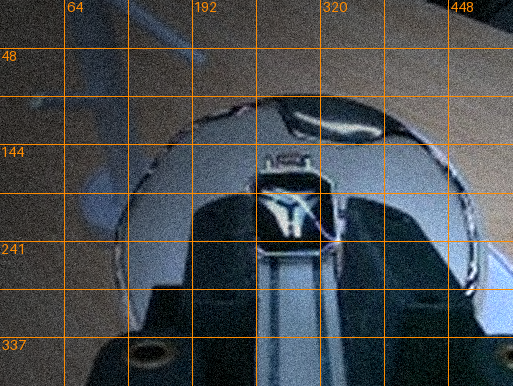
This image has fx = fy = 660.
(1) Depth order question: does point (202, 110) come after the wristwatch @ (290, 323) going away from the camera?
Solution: Yes.
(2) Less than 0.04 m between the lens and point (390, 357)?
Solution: No.
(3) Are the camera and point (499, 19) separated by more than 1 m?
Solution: Yes.
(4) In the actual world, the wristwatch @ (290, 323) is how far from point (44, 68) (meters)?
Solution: Around 0.428 m.
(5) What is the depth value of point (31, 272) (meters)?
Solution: Around 0.345 m.
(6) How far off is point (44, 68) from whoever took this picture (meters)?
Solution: Around 0.479 m.
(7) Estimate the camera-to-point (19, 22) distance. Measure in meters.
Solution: Around 0.526 m.
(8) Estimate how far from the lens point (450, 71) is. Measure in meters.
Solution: Around 0.449 m.
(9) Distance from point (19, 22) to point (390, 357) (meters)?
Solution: Around 0.516 m.
